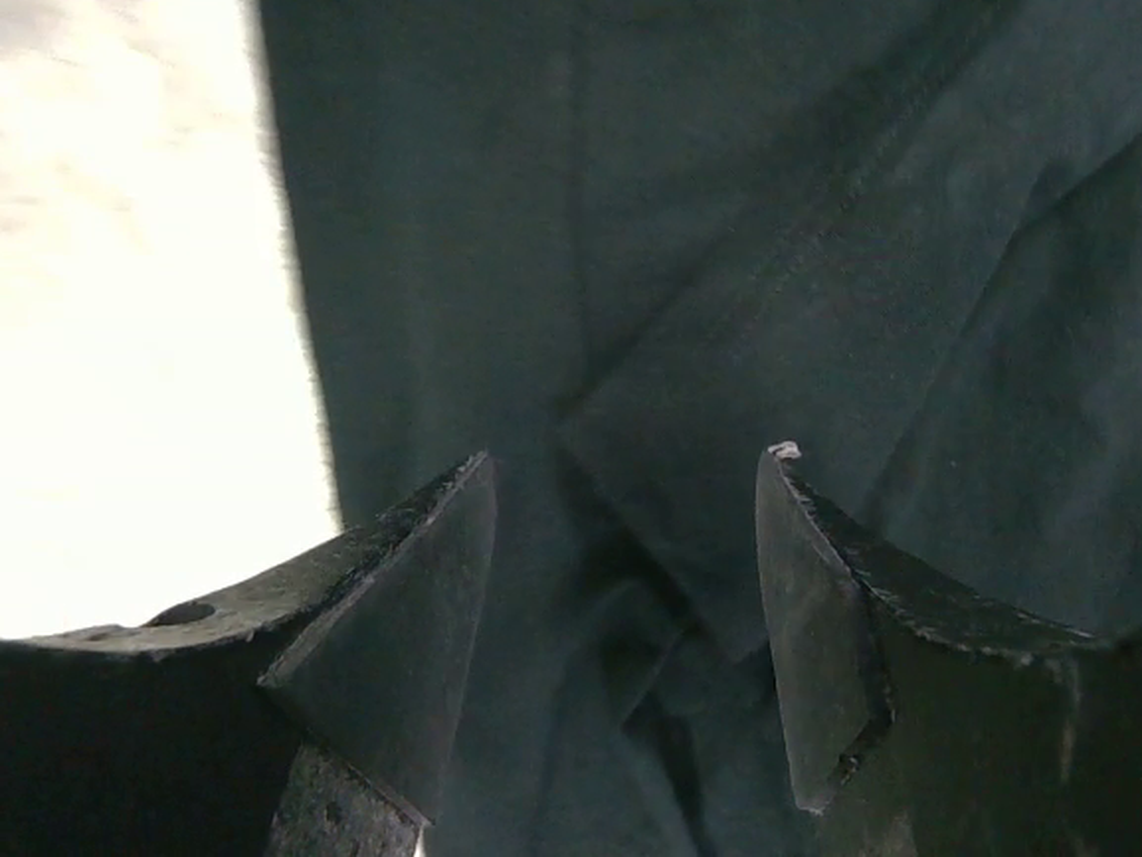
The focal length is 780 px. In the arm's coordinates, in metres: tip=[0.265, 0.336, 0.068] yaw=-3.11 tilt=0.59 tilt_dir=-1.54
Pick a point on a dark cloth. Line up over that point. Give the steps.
Dark cloth: pixel (666, 192)
Spot straight below the gripper: (628, 408)
Gap right in the image ≈ 0.009 m
Gap up in the image ≈ 0.051 m
Image right, in the arm's axes = (cos(yaw), sin(yaw)) = (cos(-3.11), sin(-3.11)) = (-1.000, -0.032)
Image up, in the arm's axes = (-sin(yaw), cos(yaw)) = (0.032, -1.000)
Move = gap right × image right + gap up × image up = 0.009 × (-1.000, -0.032) + 0.051 × (0.032, -1.000) = (-0.007, -0.051) m
Goal = tip + move = (0.265, 0.336) + (-0.007, -0.051) = (0.258, 0.285) m
Length of the move = √((-0.007)² + (-0.051)²) = 0.051 m
Lined up to begin with (within 0.02 m)? 0.051 ≥ 0.02, so no
